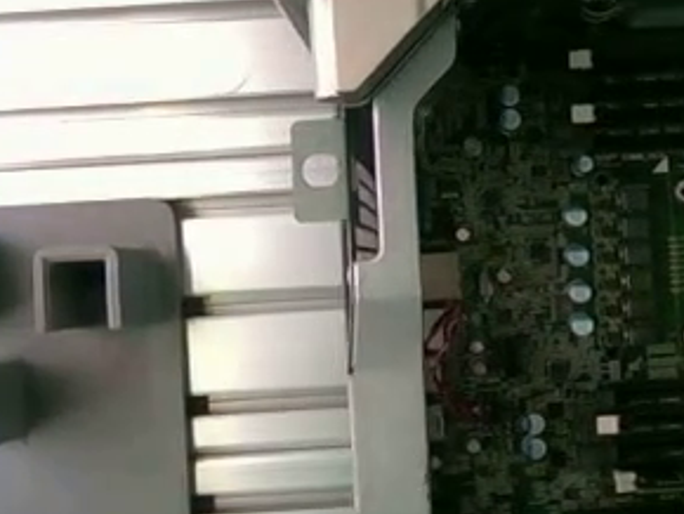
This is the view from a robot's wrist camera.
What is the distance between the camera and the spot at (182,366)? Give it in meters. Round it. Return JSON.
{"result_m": 0.38}
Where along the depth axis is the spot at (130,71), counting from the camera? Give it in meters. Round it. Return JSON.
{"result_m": 0.39}
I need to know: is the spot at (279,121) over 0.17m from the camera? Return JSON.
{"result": true}
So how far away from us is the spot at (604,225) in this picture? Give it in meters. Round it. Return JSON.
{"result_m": 0.35}
